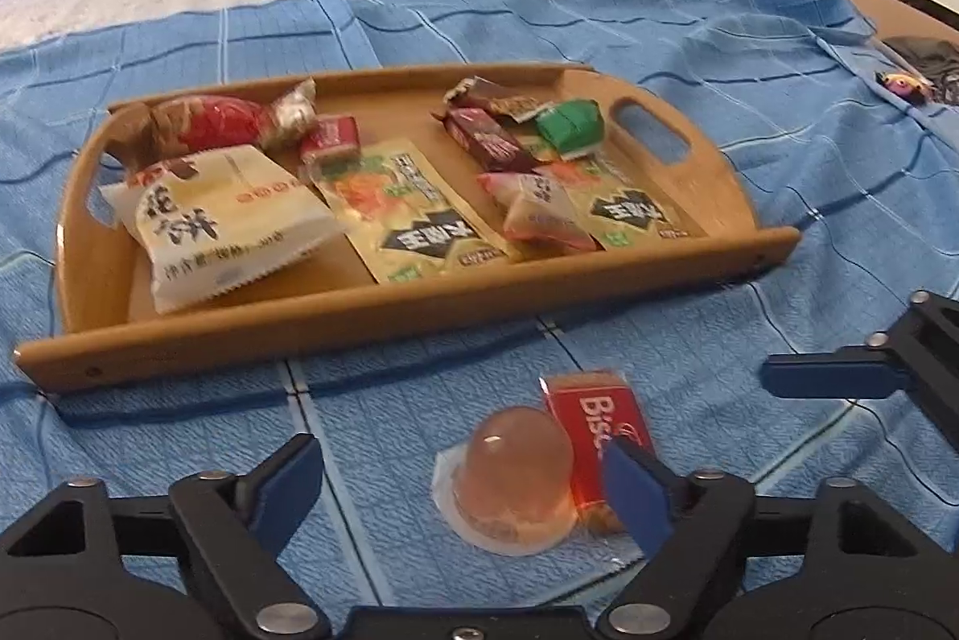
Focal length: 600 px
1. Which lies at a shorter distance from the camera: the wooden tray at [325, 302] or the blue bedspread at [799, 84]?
the wooden tray
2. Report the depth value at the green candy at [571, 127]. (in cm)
36.0 cm
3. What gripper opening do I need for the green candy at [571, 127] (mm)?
39 mm
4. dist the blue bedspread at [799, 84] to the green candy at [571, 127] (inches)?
16.0 in
